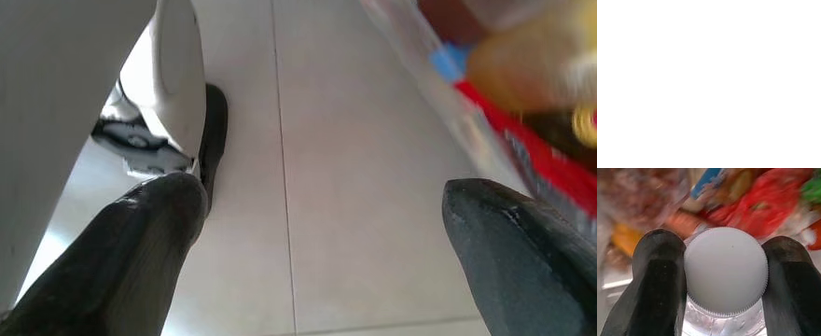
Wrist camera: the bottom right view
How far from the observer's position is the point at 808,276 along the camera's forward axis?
7.5 cm

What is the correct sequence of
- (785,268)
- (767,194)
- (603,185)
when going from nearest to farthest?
(785,268)
(603,185)
(767,194)

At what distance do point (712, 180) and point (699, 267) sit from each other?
1.311 ft

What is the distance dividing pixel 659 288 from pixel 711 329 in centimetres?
4.2

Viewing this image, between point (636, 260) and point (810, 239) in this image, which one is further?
point (810, 239)

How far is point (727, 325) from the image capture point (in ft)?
0.340

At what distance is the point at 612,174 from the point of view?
0.369 m

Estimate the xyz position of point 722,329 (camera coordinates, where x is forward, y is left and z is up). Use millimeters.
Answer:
(106, -5, -28)

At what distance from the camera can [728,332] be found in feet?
0.356

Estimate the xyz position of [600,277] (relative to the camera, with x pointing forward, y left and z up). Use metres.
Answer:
(0.468, 0.177, -0.042)

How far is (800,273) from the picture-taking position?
0.251ft

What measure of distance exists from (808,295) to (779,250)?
24 millimetres

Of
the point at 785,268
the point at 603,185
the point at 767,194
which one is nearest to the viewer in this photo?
the point at 785,268

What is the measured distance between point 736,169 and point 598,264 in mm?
275

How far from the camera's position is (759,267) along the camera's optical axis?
9.0 centimetres

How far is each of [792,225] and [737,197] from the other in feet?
0.339

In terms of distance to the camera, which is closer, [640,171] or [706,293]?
[706,293]

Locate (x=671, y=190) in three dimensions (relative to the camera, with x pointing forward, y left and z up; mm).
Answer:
(430, 57, 94)

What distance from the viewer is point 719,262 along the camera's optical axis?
0.091 meters

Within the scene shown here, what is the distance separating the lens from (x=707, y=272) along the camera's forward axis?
90mm

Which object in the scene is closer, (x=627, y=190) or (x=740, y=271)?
(x=740, y=271)

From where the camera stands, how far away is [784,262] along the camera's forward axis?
3.27 inches
